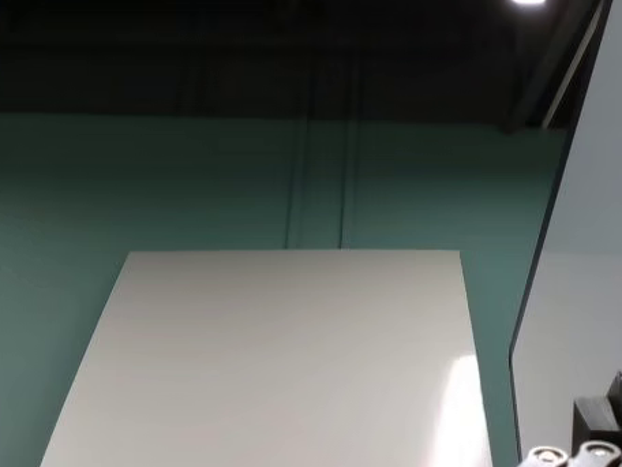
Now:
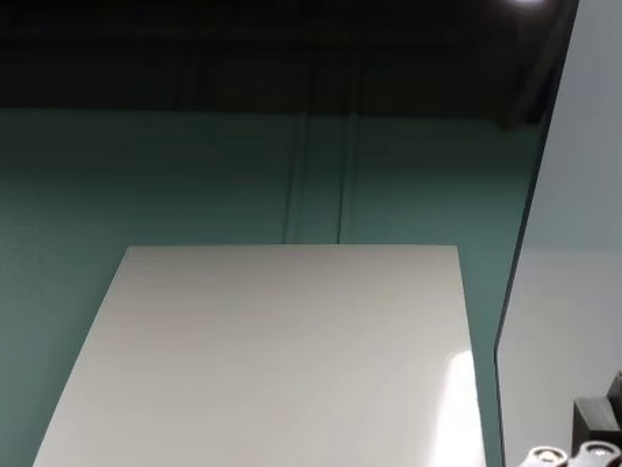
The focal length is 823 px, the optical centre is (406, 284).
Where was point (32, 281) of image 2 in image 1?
[32, 288]
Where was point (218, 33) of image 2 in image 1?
[218, 38]
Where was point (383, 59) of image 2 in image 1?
[383, 64]
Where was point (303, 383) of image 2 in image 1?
[308, 389]
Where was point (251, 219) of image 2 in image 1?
[253, 224]
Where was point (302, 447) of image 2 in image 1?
[308, 453]
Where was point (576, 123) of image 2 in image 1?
[604, 129]
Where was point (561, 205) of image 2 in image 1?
[587, 211]
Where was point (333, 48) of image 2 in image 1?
[333, 53]
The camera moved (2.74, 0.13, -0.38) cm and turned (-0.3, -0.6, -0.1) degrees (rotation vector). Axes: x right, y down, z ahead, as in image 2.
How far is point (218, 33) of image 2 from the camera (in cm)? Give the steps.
Same point in image 1: (218, 38)
Lens distortion: small
Corrected for the turn = (218, 38) rotated by (0.3, 0.6, 0.1) degrees = (227, 34)
Parallax in x = 227 − 218 = 9 px, too small to triangulate
Estimated depth ≈ 237.8 cm
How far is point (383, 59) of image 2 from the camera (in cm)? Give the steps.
Same point in image 1: (383, 64)
Lens distortion: small
Corrected for the turn = (383, 64) rotated by (0.3, 0.6, 0.1) degrees = (392, 59)
Parallax in x = 392 − 383 = 9 px, too small to triangulate
Estimated depth ≈ 241.5 cm
